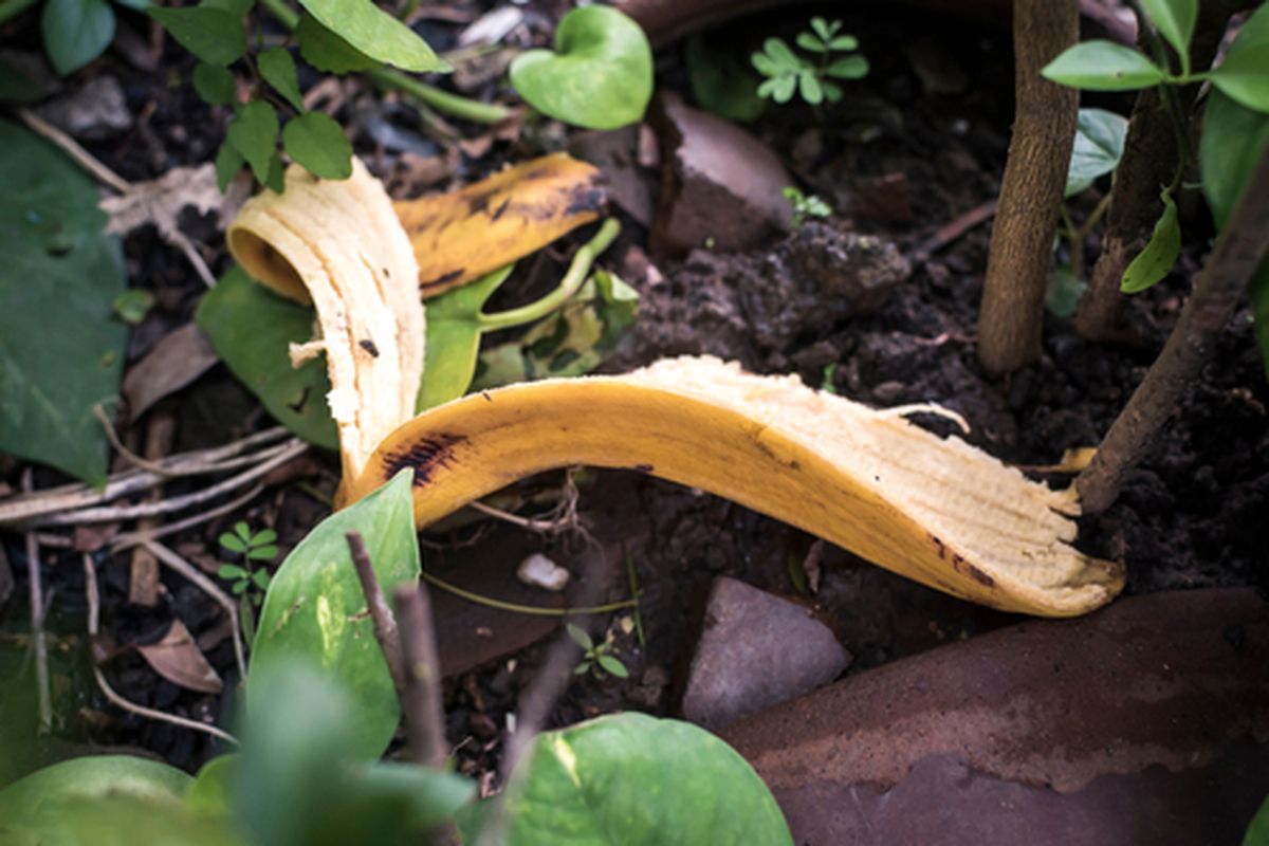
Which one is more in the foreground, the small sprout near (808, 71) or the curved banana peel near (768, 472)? curved banana peel
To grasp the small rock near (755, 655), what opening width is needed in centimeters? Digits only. 3.1
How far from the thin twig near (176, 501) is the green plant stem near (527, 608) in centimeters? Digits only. 8.9
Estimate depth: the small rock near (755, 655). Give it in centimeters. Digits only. 32.1
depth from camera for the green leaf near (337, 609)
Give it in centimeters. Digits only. 27.9
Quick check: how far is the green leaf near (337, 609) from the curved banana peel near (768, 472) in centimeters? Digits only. 8.6
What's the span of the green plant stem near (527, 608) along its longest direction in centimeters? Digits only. 4.6
